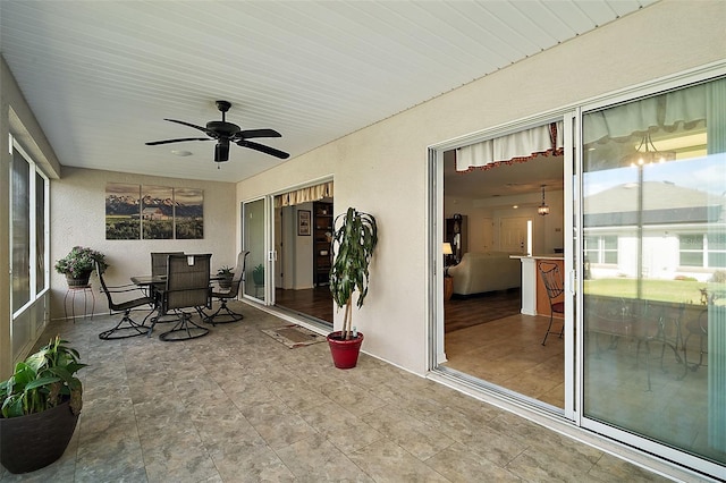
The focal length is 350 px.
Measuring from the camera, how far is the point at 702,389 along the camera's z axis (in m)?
1.85

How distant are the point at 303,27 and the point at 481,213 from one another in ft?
33.8

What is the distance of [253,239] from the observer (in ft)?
23.4

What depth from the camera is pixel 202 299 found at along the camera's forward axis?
182 inches

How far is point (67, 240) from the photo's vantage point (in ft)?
19.1

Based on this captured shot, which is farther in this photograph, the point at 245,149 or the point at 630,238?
the point at 245,149

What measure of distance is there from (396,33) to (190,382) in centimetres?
326

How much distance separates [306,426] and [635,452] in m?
2.00

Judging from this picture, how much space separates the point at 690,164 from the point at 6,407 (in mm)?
3922

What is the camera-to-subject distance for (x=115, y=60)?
2459 millimetres

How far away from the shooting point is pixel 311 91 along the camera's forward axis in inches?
120

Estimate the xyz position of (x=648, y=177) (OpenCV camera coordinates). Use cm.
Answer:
(168, -38, 204)

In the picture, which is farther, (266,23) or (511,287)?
(511,287)

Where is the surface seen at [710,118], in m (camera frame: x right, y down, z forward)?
(1.83, -0.65, 1.82)

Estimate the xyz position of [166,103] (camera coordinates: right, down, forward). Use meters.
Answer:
(-1.85, -1.30, 3.24)

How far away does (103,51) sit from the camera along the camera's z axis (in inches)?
92.0

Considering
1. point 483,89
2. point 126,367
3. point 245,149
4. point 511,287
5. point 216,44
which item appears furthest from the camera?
point 511,287

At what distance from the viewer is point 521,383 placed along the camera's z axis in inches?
118

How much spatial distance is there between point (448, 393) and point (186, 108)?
11.7 feet

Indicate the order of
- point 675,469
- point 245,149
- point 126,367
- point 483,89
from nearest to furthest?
point 675,469
point 483,89
point 126,367
point 245,149

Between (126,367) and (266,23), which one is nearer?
(266,23)

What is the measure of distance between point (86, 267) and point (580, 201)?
6.69 meters

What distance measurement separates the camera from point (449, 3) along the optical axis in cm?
191
